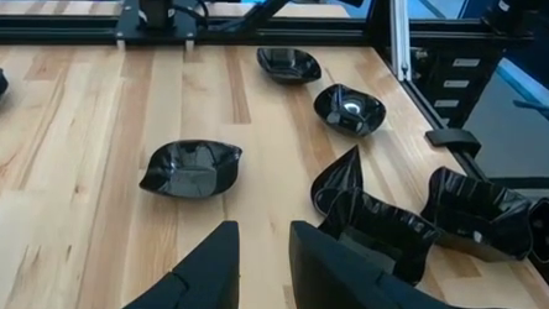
Operator: Which is the more distant of the spot at pixel column 474, row 78 and the spot at pixel column 202, row 168?
Robot: the spot at pixel column 474, row 78
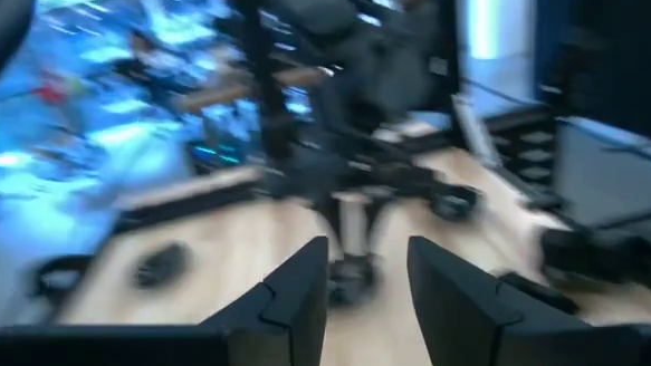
Operator: Which is the more distant of the spot at pixel column 135, row 121 and the spot at pixel column 334, row 291?
Robot: the spot at pixel column 135, row 121
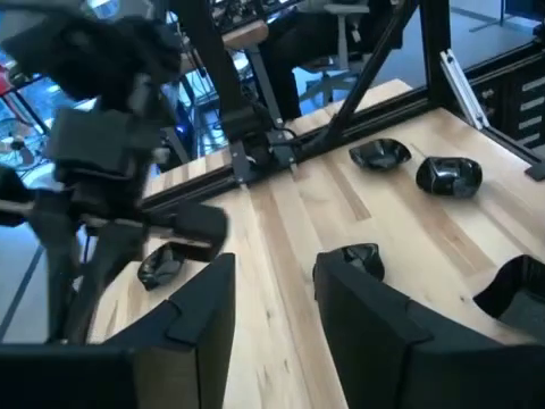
Operator: Which is the more distant of the spot at pixel column 352, row 245 and the spot at pixel column 100, row 91?
Robot: the spot at pixel column 352, row 245
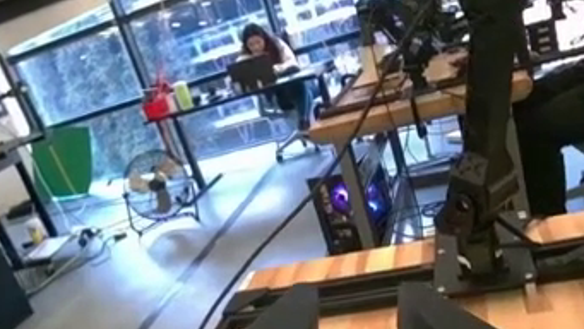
Operator: Which is the more distant of the spot at pixel column 149, row 259 and the spot at pixel column 542, row 41?
Robot: the spot at pixel column 149, row 259
